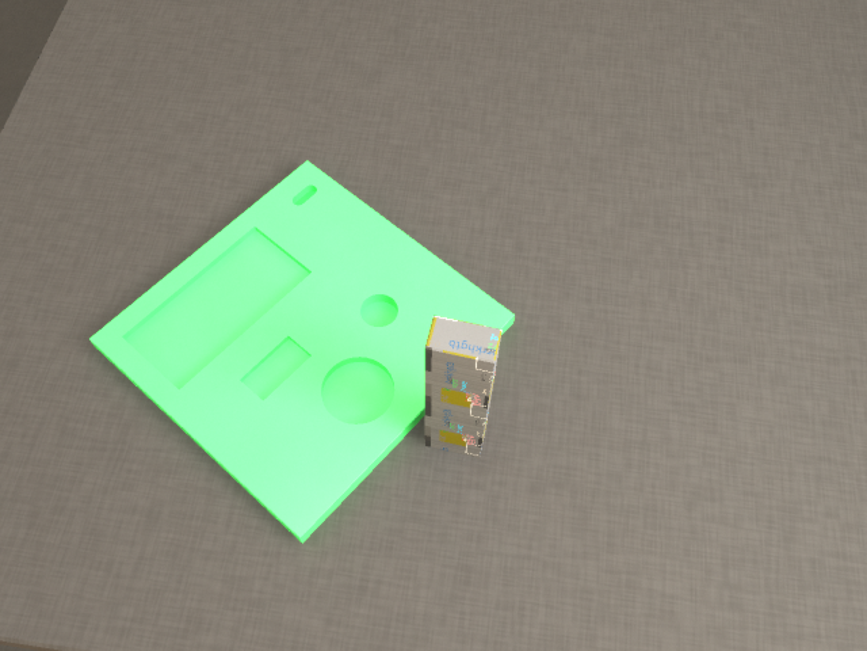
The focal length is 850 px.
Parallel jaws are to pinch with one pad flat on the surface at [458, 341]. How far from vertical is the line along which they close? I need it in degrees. 0
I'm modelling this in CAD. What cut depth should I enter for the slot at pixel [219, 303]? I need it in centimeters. 0.5
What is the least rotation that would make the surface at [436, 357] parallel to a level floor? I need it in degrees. 89
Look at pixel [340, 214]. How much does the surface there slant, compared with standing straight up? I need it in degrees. 90
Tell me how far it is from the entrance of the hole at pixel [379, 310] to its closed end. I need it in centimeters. 0.9
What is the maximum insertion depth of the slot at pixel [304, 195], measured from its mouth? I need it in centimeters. 0.6
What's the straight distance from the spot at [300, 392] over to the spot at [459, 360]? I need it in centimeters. 14.8
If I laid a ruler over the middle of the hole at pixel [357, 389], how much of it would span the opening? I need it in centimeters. 4.4
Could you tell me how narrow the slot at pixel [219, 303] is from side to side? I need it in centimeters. 5.4
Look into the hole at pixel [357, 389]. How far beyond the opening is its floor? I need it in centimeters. 0.7
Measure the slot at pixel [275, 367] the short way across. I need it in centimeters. 2.1
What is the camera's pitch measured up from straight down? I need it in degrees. 29
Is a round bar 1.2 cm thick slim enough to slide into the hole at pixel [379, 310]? yes
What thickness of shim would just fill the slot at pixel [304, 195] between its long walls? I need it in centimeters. 0.9
